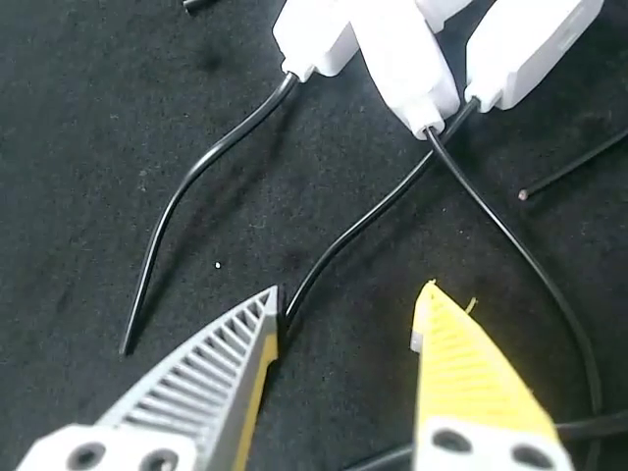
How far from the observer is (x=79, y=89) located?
223 mm

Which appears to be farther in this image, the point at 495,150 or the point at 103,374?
the point at 103,374

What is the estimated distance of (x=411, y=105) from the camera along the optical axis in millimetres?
143

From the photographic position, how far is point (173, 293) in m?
0.176

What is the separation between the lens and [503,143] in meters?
0.155

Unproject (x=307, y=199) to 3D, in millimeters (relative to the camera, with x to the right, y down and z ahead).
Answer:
(1, -11, 170)

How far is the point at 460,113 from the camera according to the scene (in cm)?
14.7

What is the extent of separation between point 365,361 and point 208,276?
0.068 meters

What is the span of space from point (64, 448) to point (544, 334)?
0.422 ft

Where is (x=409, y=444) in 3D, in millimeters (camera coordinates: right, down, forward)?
(33, 66, 138)

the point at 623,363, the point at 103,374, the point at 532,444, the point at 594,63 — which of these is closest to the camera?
the point at 532,444

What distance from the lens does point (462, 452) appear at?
0.073 m

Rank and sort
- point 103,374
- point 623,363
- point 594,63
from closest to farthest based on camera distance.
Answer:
point 623,363
point 594,63
point 103,374

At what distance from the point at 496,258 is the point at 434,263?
0.063 feet

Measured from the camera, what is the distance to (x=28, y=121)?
0.227 meters

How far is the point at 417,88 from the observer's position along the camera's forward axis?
0.142 m

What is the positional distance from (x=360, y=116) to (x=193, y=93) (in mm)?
79

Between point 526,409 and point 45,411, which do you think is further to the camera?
point 45,411

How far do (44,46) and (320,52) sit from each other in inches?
6.52

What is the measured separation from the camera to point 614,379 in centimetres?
12.8

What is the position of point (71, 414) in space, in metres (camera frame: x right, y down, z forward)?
(-0.091, 0.072, 0.175)

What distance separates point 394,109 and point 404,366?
84mm

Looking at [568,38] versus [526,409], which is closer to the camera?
[526,409]
